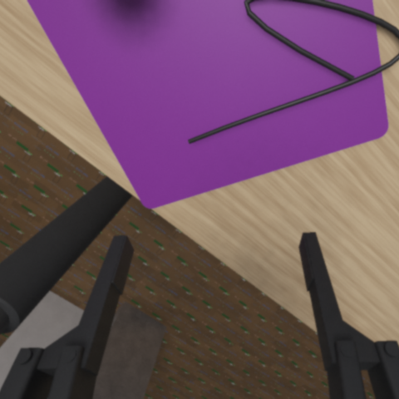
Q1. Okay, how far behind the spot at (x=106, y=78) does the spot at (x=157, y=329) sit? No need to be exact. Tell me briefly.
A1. The gap is 151 cm.

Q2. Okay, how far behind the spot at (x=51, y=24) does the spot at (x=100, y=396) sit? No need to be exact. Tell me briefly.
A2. The gap is 110 cm.

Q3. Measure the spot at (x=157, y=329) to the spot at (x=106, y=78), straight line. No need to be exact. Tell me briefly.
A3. approx 177 cm

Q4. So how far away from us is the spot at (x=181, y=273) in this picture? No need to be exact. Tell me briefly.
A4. The spot at (x=181, y=273) sits about 164 cm away.

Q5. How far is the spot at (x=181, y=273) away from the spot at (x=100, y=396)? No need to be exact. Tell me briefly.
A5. Somewhere around 65 cm.

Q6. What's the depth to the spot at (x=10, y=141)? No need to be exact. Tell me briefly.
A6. It's roughly 144 cm from the lens.

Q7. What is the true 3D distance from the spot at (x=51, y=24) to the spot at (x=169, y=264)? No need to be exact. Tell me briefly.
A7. That's roughly 144 cm.

